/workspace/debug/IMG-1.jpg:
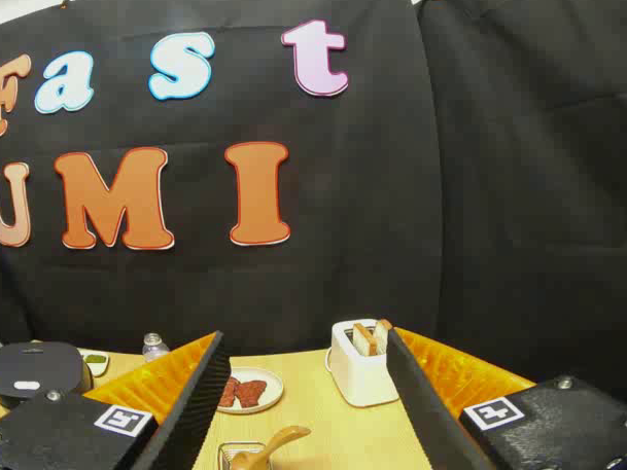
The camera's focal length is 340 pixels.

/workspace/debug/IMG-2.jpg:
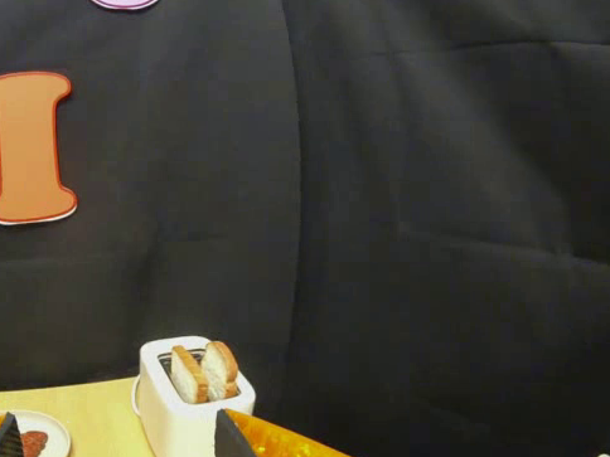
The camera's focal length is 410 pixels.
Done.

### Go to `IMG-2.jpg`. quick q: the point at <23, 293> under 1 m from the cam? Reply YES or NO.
YES

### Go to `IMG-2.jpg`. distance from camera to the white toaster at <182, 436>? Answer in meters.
0.417 m

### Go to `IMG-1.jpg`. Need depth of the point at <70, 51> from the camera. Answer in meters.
0.660 m

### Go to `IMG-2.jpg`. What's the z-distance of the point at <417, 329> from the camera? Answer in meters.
0.736 m

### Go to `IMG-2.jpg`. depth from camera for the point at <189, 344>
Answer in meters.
0.559 m

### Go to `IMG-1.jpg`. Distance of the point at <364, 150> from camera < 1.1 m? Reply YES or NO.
YES

